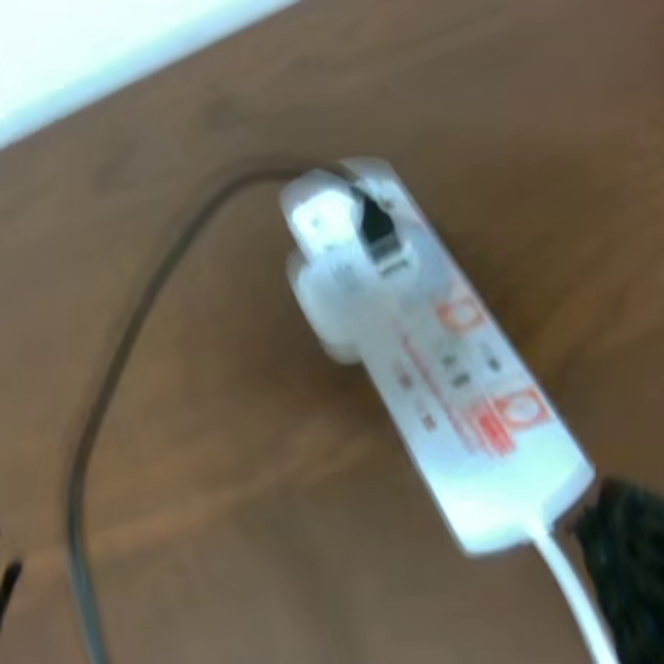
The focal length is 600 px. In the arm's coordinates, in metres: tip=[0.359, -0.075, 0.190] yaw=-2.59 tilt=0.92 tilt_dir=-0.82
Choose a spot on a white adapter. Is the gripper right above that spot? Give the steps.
White adapter: at (391, 305)
Spot straight below the gripper: (376, 604)
Error right in the picture ≈ 0.020 m
Error up in the picture ≈ 0.119 m
Picture right, in the arm's axes = (cos(yaw), sin(yaw)) = (cos(-2.59), sin(-2.59)) = (-0.852, -0.524)
Picture up, in the arm's axes = (-sin(yaw), cos(yaw)) = (0.524, -0.852)
Move = error right × picture right + error up × picture up = 0.020 × (-0.852, -0.524) + 0.119 × (0.524, -0.852) = (0.045, -0.112) m
New position = tip + move = (0.359, -0.075) + (0.045, -0.112) = (0.404, -0.187) m
Length of the move = √(0.045² + (-0.112)²) = 0.121 m
Lined up (within 0.02 m)? 0.121 ≥ 0.02, so no
